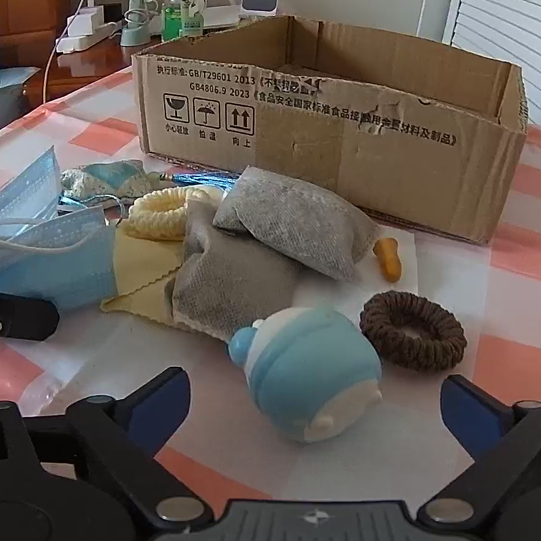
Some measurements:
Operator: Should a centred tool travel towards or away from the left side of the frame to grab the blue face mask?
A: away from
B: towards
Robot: B
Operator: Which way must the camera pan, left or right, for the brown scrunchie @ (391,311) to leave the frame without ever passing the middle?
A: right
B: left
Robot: B
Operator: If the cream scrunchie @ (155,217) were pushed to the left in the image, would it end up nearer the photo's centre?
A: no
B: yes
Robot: A
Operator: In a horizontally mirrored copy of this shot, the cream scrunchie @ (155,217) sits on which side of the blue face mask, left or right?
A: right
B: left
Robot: B
